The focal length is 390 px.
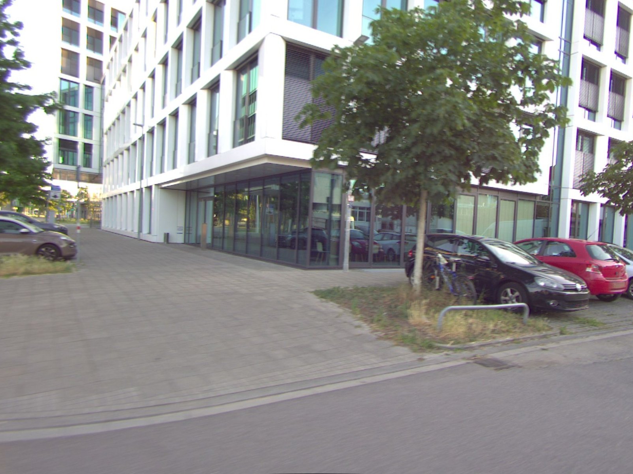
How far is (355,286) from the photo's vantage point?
8.99 m

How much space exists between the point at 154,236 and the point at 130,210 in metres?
8.20

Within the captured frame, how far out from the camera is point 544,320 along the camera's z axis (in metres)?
6.70

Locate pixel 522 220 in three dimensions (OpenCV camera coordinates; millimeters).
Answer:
(12623, -988, 23884)

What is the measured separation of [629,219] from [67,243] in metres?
29.2

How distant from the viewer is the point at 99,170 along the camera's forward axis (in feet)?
163

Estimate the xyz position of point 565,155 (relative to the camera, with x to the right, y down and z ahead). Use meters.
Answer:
(12.28, -3.88, 19.14)

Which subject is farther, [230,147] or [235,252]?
[235,252]

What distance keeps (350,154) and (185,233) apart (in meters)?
19.2

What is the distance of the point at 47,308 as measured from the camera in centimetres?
633

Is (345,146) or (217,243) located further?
(217,243)

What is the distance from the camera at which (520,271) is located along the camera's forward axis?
761cm

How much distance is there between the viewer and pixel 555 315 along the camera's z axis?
744 centimetres

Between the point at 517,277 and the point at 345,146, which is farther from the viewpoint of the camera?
the point at 517,277

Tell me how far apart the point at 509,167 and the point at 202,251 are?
1324cm

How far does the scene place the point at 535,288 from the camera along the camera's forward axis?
24.2 feet

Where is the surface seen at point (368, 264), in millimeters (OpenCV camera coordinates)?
(1869, 946, 13900)

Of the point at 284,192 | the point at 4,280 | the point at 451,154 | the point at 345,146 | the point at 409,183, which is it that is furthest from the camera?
the point at 284,192

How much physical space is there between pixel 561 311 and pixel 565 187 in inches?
546

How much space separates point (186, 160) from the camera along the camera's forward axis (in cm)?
1873

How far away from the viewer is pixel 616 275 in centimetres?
929

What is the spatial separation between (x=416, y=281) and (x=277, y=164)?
7033mm

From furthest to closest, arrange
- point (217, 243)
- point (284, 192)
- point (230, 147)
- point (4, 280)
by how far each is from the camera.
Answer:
1. point (284, 192)
2. point (217, 243)
3. point (230, 147)
4. point (4, 280)
